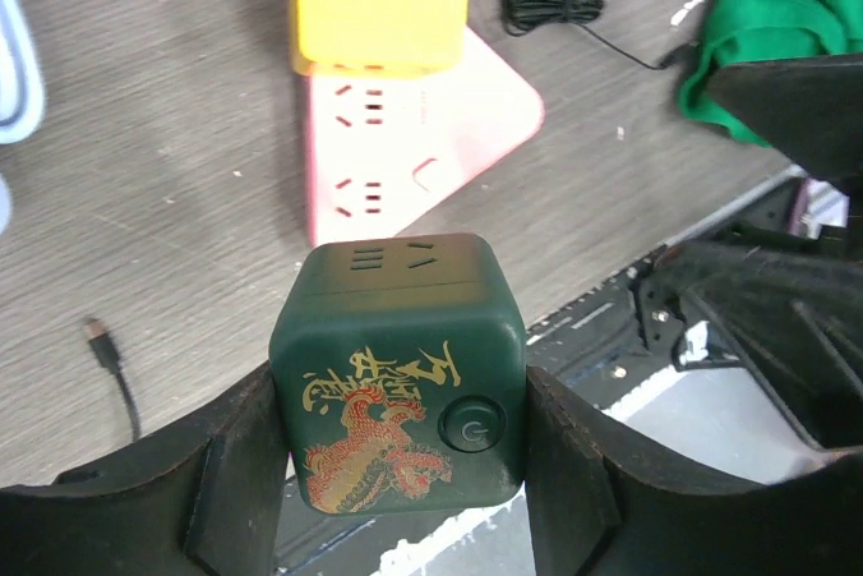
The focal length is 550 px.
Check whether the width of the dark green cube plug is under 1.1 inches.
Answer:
Nope
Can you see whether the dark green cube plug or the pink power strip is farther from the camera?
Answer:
The pink power strip
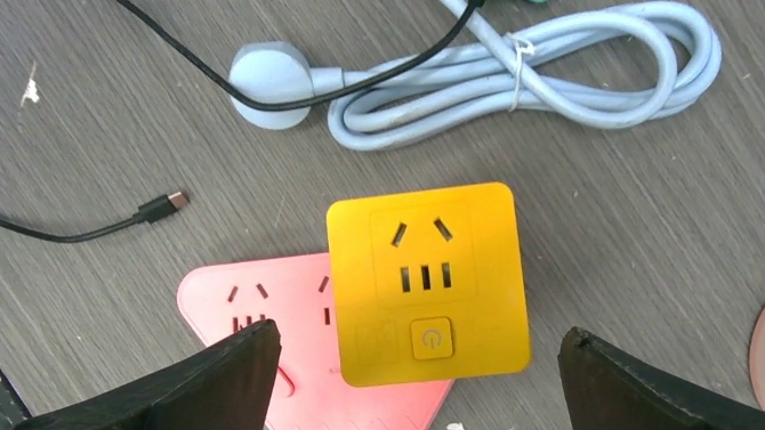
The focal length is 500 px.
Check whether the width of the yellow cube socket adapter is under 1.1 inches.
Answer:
Nope
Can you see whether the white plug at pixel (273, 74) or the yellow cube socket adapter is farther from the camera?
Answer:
The white plug
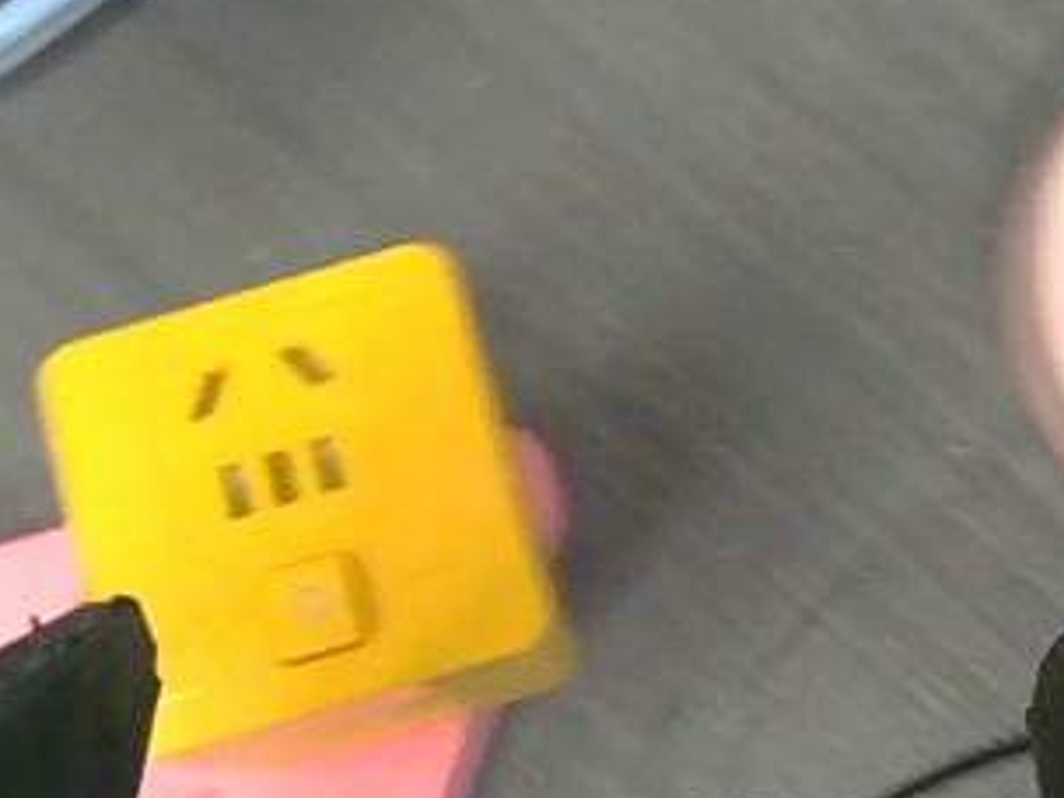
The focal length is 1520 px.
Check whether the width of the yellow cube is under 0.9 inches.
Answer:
Nope
